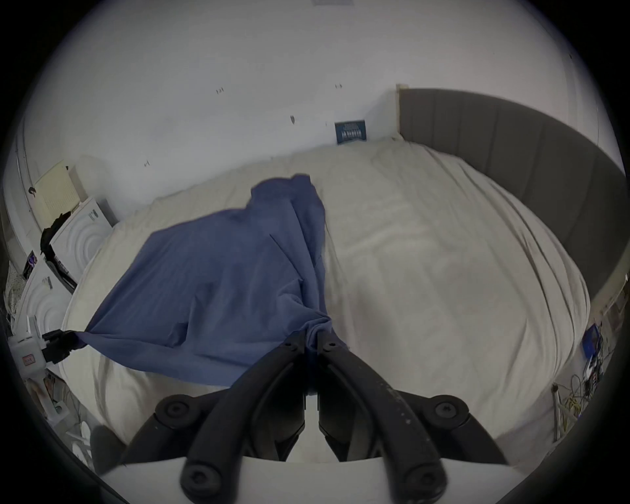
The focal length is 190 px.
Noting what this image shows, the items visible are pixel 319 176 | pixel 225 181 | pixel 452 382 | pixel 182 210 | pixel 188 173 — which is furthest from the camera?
pixel 188 173

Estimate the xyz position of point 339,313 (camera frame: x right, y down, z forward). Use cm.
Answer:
(3.3, 8.1, 24.1)

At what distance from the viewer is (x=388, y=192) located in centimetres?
42.0

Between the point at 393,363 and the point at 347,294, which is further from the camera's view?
the point at 347,294

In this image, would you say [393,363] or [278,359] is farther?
[393,363]

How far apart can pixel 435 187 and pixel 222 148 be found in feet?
3.423

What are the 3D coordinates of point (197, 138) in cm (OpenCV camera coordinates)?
(-66.8, -64.5, 78.6)

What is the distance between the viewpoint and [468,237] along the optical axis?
0.918 feet

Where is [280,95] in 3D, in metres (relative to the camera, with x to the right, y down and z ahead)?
(-0.179, -0.808, 0.726)

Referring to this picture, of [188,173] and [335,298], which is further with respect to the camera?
[188,173]

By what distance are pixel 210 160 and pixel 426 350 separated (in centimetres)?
122.1

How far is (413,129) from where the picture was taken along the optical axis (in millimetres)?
682

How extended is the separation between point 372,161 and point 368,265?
467 mm

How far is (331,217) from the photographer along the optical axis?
386mm

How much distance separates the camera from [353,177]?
1.653 ft

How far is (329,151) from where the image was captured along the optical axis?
0.772 m

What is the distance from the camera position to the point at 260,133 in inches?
33.46

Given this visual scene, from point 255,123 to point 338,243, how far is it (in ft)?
2.963

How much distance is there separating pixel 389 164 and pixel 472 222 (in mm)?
346

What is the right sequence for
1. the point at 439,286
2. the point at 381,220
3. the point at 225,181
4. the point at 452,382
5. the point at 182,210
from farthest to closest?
the point at 225,181
the point at 182,210
the point at 381,220
the point at 439,286
the point at 452,382

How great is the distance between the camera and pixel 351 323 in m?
0.228

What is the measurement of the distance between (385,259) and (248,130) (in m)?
0.980

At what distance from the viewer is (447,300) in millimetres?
219
